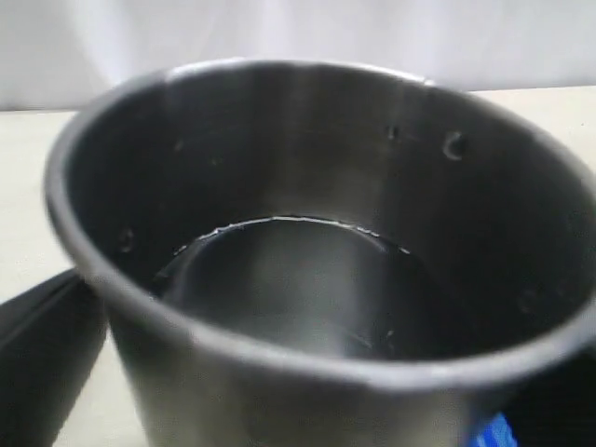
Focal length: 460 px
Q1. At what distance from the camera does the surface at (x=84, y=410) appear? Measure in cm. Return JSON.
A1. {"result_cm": 18.4}

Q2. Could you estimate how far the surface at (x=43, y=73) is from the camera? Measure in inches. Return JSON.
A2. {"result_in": 14.7}

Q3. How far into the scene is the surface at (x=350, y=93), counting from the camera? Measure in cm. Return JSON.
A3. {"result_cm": 11.5}

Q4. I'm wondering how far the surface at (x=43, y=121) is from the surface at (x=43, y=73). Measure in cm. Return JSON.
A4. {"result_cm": 3.9}

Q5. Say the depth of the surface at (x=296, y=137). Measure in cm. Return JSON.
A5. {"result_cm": 12.4}

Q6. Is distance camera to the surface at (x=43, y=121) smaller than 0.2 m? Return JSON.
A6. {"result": false}

